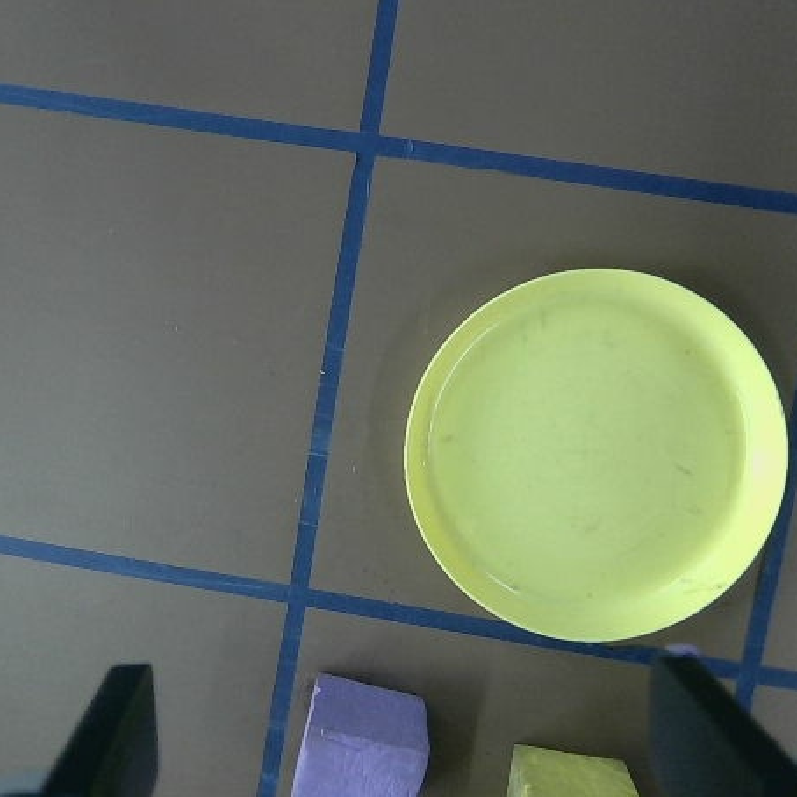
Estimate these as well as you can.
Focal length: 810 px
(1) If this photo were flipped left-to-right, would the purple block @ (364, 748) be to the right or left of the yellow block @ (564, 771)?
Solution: right
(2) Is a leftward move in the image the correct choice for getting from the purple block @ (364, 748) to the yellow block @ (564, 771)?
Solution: no
